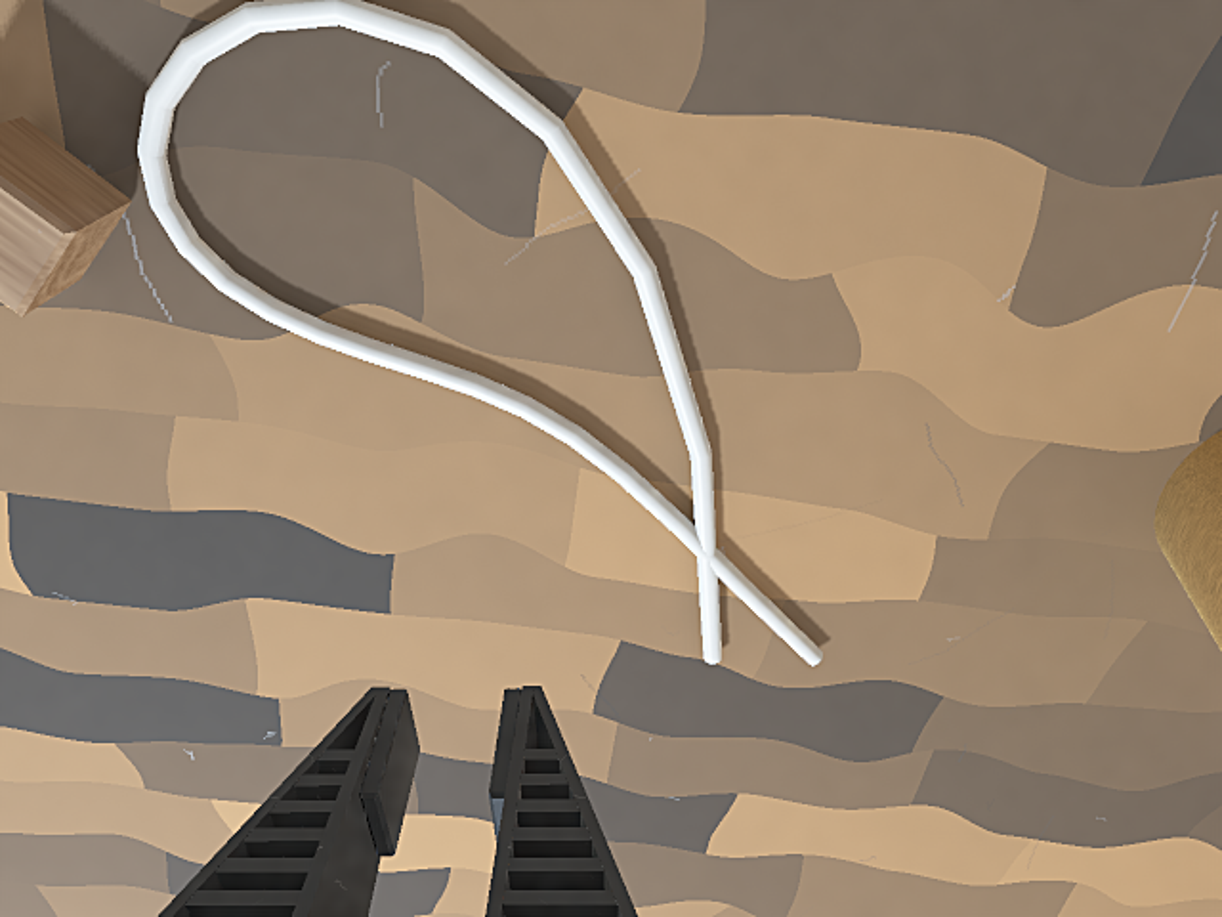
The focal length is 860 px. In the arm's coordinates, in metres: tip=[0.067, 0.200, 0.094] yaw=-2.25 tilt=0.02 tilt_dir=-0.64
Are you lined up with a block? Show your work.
Block: at (48, 216)
Where the gripper would land: (530, 390)
Gap right in the image ≈ -0.086 m
Gap up in the image ≈ 0.050 m
Image right, in the arm's axes = (cos(yaw), sin(yaw)) = (cos(-2.25), sin(-2.25)) = (-0.628, -0.778)
Image up, in the arm's axes = (-sin(yaw), cos(yaw)) = (0.778, -0.628)
Move = gap right · image right + gap up · image up = -0.086 · (-0.628, -0.778) + 0.050 · (0.778, -0.628) = (0.093, 0.036) m
Goal = tip + move = (0.067, 0.200) + (0.093, 0.036) = (0.160, 0.236) m
Length of the move = √(0.093² + 0.036²) = 0.100 m
Lined up (within 0.02 m)? 0.100 ≥ 0.02, so no
